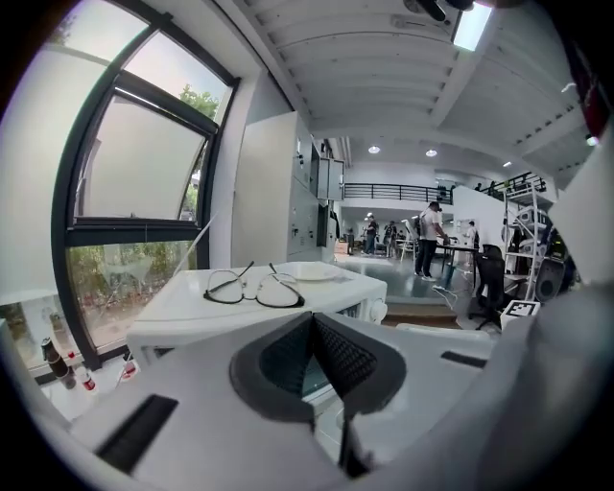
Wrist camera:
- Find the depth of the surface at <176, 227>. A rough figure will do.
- The depth is 73 centimetres.
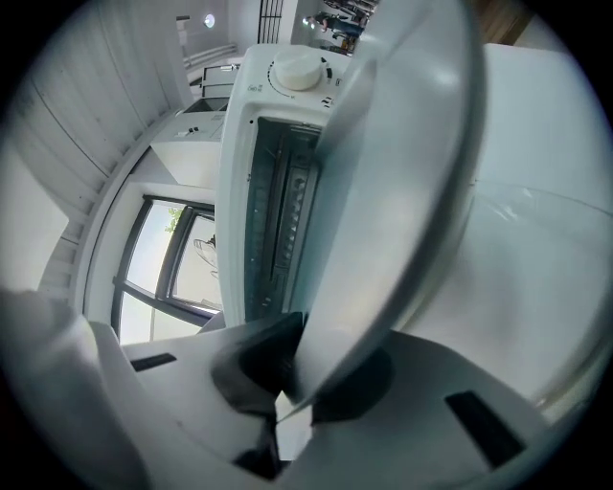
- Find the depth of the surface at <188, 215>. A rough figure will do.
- The depth is 108 centimetres.
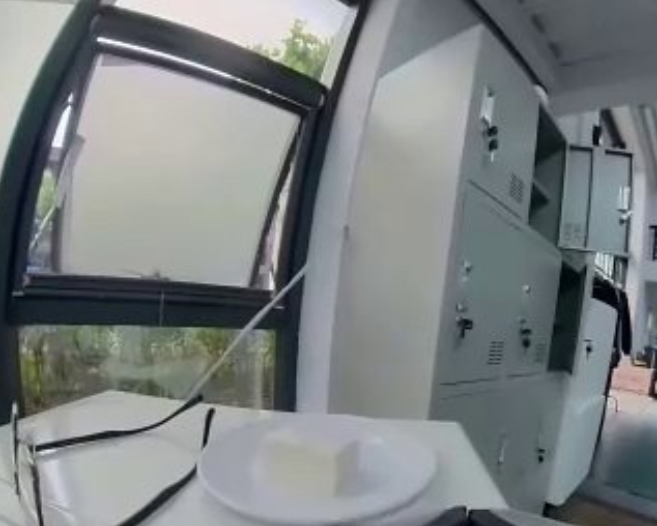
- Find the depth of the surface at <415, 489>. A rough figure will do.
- The depth is 14 centimetres.
